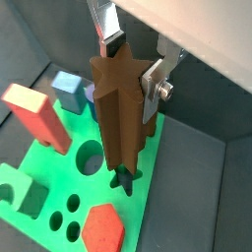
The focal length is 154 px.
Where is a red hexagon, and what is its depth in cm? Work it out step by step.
Pixel: (102, 229)
Edges: (84, 227), (123, 227)
Span in the image = 123 - 84 = 39 px
Physical span ~ 4.7 cm
Depth = focal length * physical span / span in the image = 154 * 4.7 / 39 = 18.6 cm
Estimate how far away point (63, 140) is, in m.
0.265
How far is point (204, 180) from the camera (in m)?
0.297
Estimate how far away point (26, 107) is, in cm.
20.3
